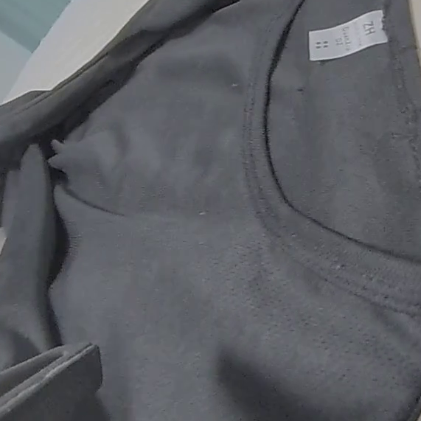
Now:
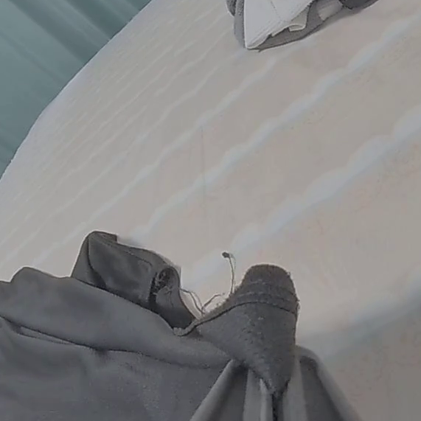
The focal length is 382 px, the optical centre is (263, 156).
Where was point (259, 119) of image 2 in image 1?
out of view
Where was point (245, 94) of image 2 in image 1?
out of view
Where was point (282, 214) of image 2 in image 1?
out of view
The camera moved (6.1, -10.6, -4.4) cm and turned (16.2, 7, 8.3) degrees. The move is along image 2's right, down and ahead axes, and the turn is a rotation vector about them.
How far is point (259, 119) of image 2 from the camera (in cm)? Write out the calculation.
In image 1: out of view, so can't triangulate
Depth by eye ≈ 28.1 cm
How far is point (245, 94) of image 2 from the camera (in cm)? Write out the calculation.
In image 1: out of view, so can't triangulate
Depth by eye ≈ 32.0 cm
